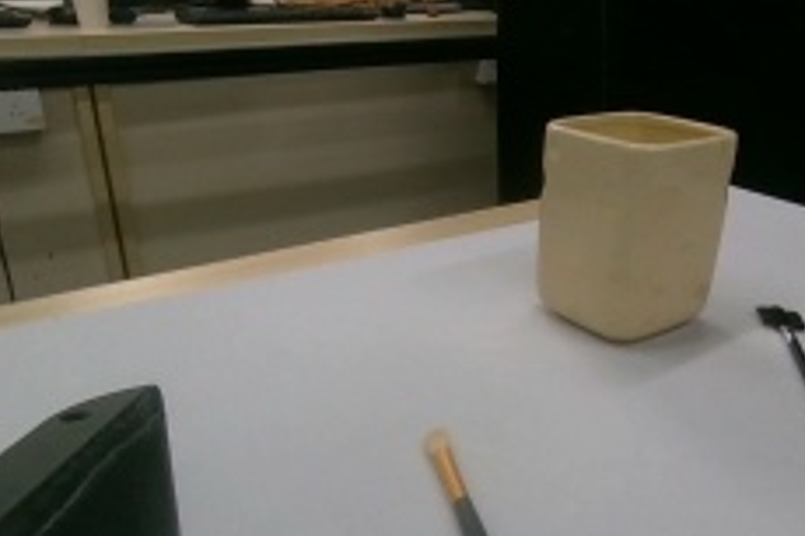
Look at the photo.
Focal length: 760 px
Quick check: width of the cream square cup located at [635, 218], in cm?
9.7 centimetres.

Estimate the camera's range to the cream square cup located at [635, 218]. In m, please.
0.388 metres.

